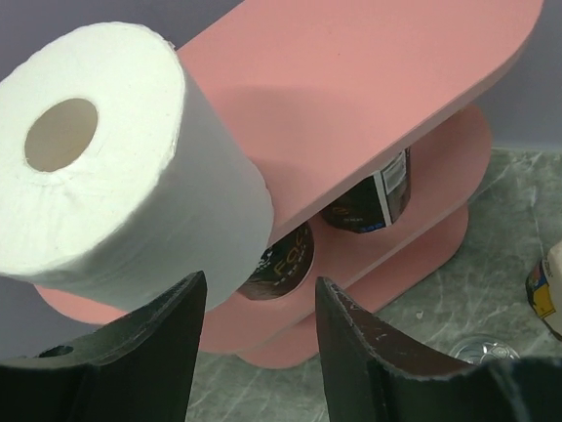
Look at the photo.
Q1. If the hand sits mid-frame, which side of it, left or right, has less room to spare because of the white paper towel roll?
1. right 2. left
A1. 2

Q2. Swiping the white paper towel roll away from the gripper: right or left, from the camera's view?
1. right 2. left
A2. 2

